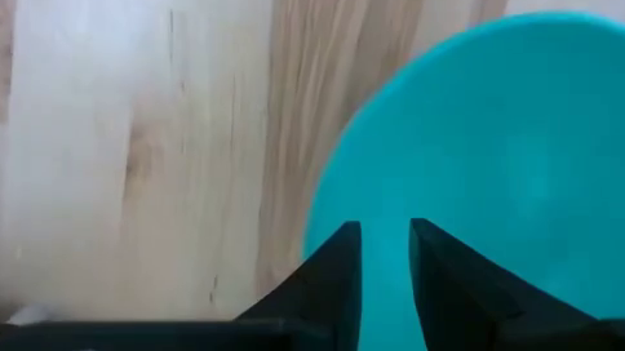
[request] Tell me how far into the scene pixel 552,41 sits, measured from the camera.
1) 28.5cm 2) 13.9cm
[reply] 2
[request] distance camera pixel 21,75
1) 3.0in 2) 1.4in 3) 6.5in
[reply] 3
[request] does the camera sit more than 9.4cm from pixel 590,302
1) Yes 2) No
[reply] 1
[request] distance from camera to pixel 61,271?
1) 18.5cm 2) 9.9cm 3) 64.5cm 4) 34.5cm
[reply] 1
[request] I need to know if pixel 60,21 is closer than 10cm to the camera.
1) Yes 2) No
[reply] 2
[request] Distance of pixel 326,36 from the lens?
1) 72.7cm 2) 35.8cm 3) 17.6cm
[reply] 3
